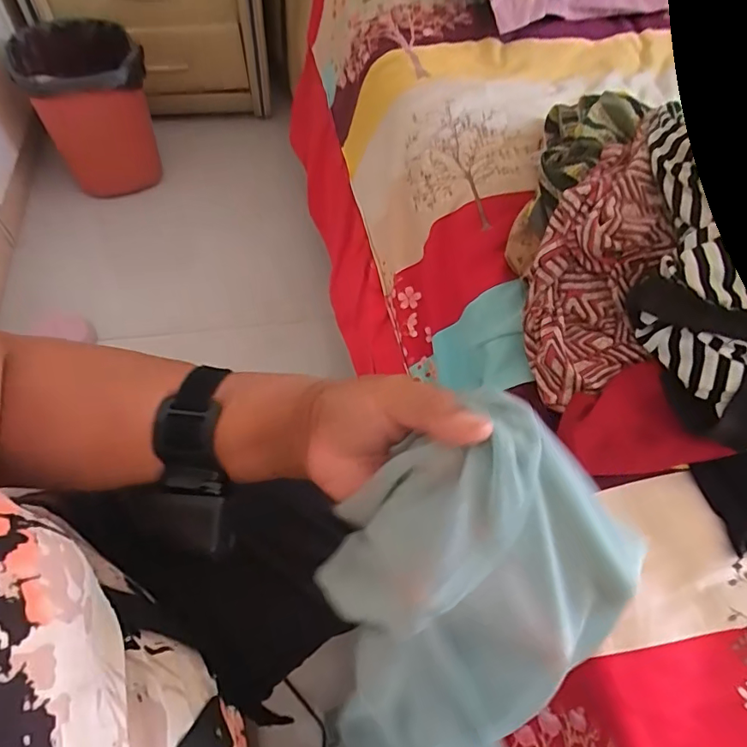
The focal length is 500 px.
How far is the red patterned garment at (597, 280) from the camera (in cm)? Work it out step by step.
Edge pixels: (636, 131), (566, 405)
Actual span ≈ 24.0 cm
Apparent span = √((636 − 566)² + (405 − 131)²) = 283 px
Distance from the camera = focal length × actual span / apparent span = 500 × 24.0 / 283 = 42.4 cm
